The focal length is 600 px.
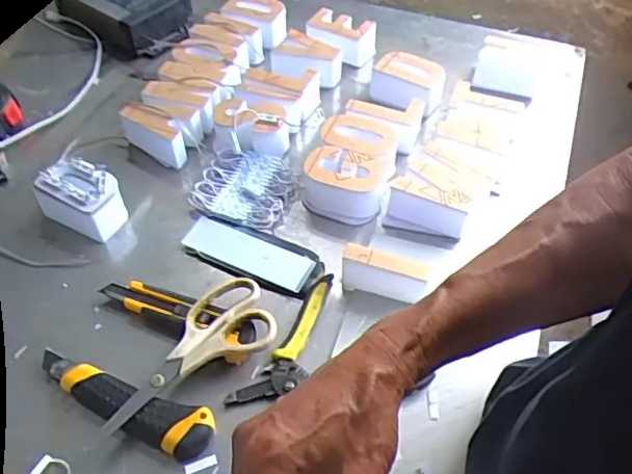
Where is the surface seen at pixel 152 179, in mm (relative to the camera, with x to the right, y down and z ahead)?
(-187, -66, 687)

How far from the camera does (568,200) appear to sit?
373 millimetres

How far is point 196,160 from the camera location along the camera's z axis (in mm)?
696

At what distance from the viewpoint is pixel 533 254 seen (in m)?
0.355

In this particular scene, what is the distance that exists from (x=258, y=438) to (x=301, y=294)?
0.290 metres

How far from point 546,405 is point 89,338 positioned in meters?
0.399

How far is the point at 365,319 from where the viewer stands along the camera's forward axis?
56.1 centimetres

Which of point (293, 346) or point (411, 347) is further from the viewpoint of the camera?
point (293, 346)

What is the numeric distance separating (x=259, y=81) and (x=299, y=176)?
136mm

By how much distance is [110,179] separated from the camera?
61.9 centimetres

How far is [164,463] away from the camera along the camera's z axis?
48.1cm

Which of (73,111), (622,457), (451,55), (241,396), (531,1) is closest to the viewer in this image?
(622,457)

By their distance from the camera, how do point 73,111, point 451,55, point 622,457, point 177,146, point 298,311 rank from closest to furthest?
point 622,457 < point 298,311 < point 177,146 < point 73,111 < point 451,55

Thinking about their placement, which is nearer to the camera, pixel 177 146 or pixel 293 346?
pixel 293 346

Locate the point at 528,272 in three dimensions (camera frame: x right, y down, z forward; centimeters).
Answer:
(12.3, 2.1, 35.0)

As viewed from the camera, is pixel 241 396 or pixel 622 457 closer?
pixel 622 457

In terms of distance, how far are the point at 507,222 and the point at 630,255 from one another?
32.9cm

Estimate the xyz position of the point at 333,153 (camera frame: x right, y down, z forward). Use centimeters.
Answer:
(1.8, -9.0, 64.6)

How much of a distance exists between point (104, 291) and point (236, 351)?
5.97 inches

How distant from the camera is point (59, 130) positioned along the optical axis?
73.5cm

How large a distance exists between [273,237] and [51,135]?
322 millimetres

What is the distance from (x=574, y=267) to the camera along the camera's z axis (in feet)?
1.148

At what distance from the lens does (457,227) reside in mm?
611
